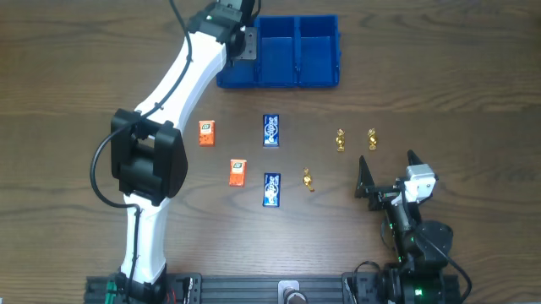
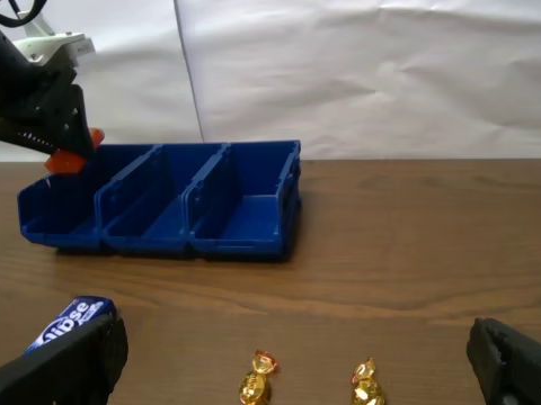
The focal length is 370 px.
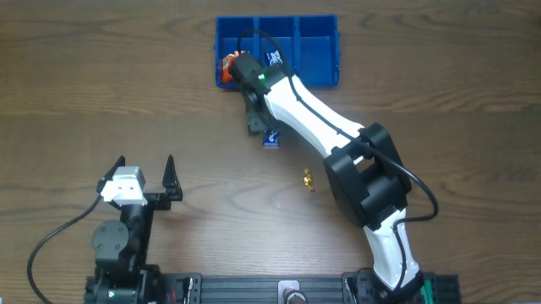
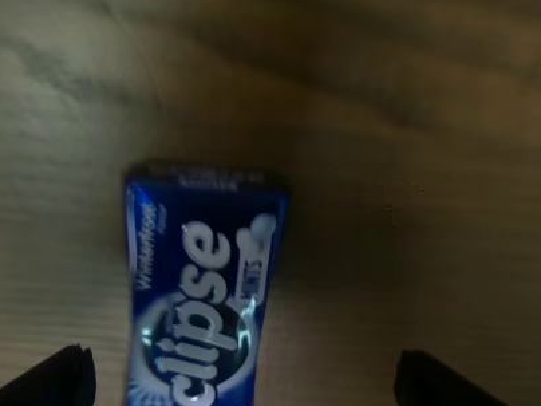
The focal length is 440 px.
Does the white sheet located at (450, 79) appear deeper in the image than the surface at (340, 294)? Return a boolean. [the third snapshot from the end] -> True
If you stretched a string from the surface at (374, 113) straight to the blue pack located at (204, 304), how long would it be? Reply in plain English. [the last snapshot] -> Best guess: 0.069 m.
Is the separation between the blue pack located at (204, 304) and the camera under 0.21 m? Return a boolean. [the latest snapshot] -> True
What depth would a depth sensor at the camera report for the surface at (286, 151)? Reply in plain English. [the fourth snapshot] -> Around 0.123 m.
